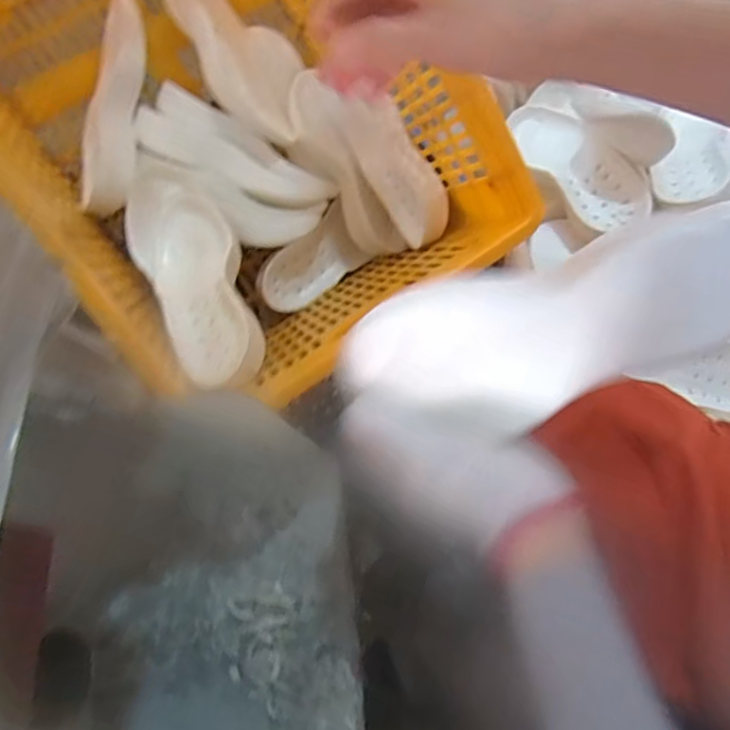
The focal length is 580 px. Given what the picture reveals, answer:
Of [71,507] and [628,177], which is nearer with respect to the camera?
[71,507]

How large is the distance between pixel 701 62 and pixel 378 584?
35.67 inches

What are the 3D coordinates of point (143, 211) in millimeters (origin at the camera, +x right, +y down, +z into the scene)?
(-296, -206, 793)

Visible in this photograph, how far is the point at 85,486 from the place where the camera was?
0.62 m

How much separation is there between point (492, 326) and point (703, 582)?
231mm

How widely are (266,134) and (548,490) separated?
0.67 m

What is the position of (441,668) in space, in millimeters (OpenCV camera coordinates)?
(127, 497, 956)

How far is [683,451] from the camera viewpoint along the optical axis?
0.43 metres

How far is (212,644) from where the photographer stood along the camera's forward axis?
0.65 meters

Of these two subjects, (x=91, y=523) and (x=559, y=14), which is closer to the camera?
(x=559, y=14)

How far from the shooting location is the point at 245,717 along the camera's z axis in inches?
24.17

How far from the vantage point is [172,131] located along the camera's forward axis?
821mm

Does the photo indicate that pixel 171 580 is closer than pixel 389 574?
Yes

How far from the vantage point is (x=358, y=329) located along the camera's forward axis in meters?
0.40

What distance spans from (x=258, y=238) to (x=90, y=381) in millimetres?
450

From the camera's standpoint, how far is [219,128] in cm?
81.7

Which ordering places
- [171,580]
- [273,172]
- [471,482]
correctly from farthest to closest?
[273,172] → [171,580] → [471,482]

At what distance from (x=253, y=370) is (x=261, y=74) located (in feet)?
1.53

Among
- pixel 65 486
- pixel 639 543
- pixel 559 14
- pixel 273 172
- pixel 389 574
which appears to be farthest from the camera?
pixel 389 574

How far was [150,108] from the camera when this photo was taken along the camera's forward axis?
32.31 inches

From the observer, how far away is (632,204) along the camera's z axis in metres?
0.75

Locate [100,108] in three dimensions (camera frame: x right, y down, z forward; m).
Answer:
(-0.365, -0.356, 0.821)

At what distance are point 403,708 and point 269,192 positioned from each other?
0.81 metres
